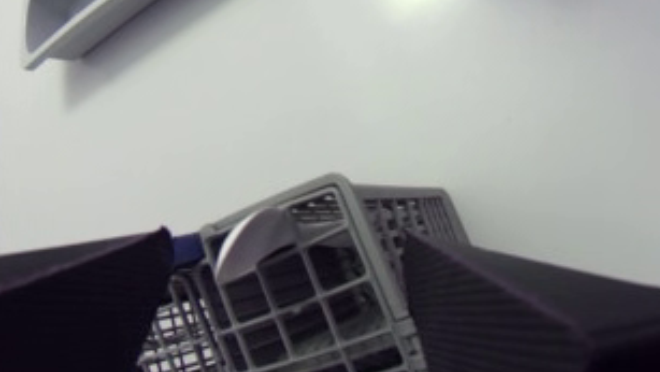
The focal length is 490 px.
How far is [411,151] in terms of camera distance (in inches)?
10.48

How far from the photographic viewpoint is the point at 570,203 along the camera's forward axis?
224mm

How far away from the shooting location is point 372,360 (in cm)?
15.4

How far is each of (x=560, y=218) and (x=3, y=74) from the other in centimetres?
65.4

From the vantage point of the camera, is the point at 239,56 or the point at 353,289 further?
the point at 239,56

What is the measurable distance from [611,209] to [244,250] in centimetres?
17.9

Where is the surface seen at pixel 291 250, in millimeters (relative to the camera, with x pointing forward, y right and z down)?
(163, -13, 22)

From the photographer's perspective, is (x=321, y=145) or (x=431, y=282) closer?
(x=431, y=282)

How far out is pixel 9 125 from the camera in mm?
516

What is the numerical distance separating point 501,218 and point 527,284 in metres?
0.190

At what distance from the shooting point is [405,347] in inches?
5.62

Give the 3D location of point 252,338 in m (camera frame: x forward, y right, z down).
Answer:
(0.172, -0.028, 0.057)

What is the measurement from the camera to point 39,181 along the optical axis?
0.469 meters

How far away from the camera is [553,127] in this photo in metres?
0.228

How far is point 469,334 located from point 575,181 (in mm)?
180

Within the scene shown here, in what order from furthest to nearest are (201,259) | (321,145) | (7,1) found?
(7,1), (321,145), (201,259)

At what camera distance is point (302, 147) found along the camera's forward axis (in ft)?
0.989

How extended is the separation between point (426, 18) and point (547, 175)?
11.0 cm

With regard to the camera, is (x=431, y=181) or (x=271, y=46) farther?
(x=271, y=46)

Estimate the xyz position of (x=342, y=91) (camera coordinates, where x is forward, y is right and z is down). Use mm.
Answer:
(287, 8, -56)

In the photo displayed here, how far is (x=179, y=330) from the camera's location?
7.41 inches

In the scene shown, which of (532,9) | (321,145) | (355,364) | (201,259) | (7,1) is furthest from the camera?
(7,1)

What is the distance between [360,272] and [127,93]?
309mm
